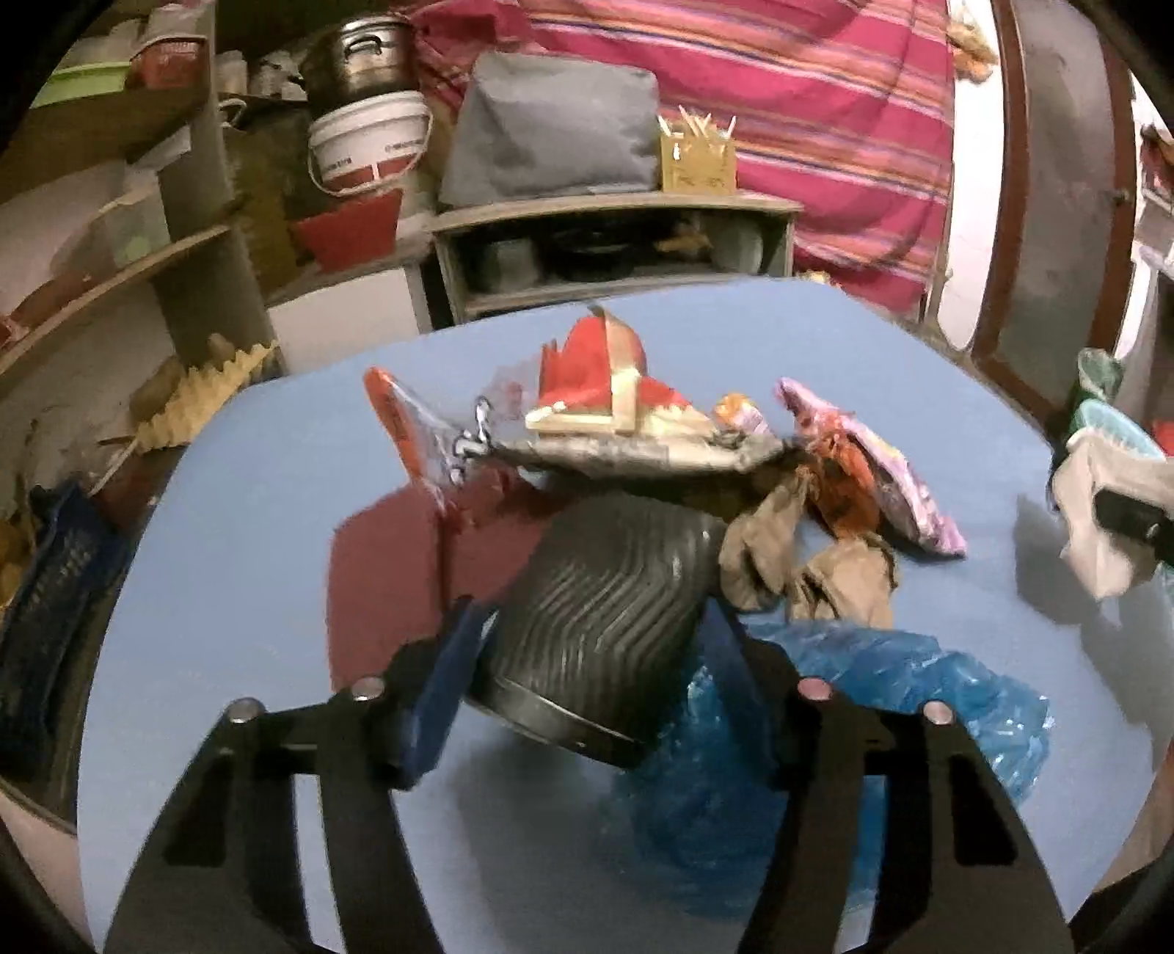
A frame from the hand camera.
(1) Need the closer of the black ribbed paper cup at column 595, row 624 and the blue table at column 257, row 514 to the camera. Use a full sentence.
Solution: For the black ribbed paper cup at column 595, row 624 versus the blue table at column 257, row 514, closer to the camera is the black ribbed paper cup.
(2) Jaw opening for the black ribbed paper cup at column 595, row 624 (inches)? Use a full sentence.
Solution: From the image, the width of the black ribbed paper cup at column 595, row 624 is estimated at 1.9 in.
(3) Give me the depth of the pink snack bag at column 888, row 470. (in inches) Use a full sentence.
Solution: In this image, the depth of the pink snack bag at column 888, row 470 is roughly 6.0 in.
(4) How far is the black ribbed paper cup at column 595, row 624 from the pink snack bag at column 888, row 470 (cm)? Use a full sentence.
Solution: A string stretched from the black ribbed paper cup at column 595, row 624 to the pink snack bag at column 888, row 470 would measure 13.5 cm.
